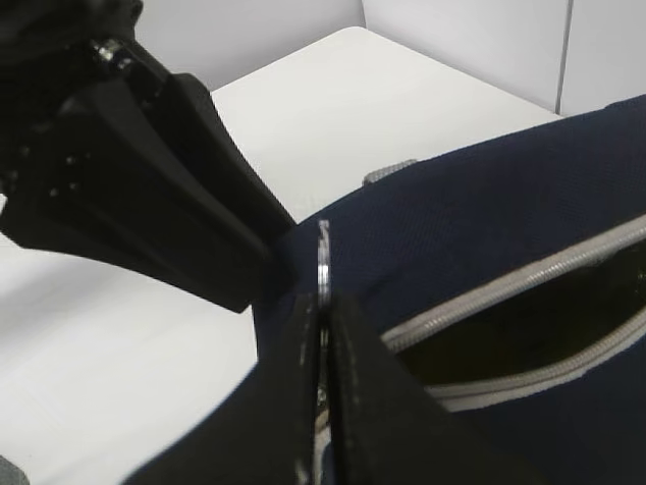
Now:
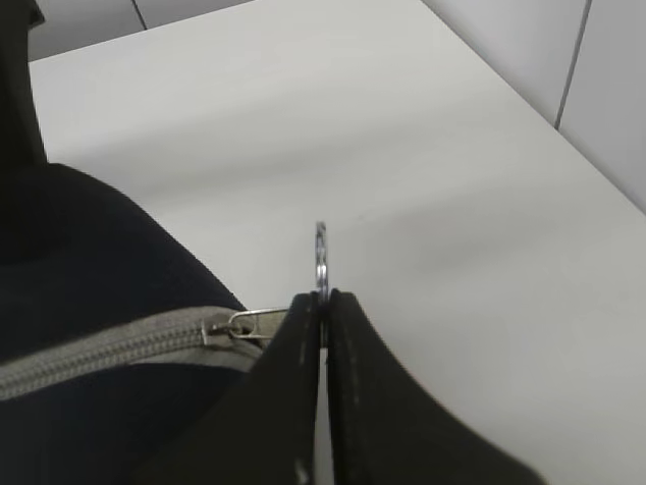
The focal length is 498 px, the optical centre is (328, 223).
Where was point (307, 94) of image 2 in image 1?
[345, 139]
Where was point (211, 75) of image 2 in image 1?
[251, 142]
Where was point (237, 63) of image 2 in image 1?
[269, 128]
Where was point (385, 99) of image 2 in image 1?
[414, 130]
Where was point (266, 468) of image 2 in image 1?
on the gripper
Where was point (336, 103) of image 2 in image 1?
[375, 141]
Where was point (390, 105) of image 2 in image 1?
[421, 133]
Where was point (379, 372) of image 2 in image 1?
on the gripper
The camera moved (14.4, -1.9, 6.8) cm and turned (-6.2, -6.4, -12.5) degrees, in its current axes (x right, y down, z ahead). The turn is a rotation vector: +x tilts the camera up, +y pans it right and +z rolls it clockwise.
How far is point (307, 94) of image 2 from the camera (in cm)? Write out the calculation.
In image 1: (345, 139)
Lens distortion: small
With the camera's turn undone = (345, 139) rotated by (6.2, 6.4, 12.5) degrees = (426, 93)
Disparity in x = 426 - 307 = 119 px
Pixels from centre = 426 - 328 = 98 px
Depth = (focal length × move right - pixels from centre × move ahead) / disparity = (498 × 14.4 - 98 × 6.8) / 119 = (7171.2 - 666.4) / 119 = 6504.8 / 119 = 54.7 cm
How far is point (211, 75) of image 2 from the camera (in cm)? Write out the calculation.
In image 1: (251, 142)
Lens distortion: small
With the camera's turn undone = (251, 142) rotated by (6.2, 6.4, 12.5) degrees = (331, 78)
Disparity in x = 331 - 211 = 120 px
Pixels from centre = 331 - 328 = 3 px
Depth = (focal length × move right - pixels from centre × move ahead) / disparity = (498 × 14.4 - 3 × 6.8) / 120 = (7171.2 - 20.4) / 120 = 7150.8 / 120 = 59.6 cm
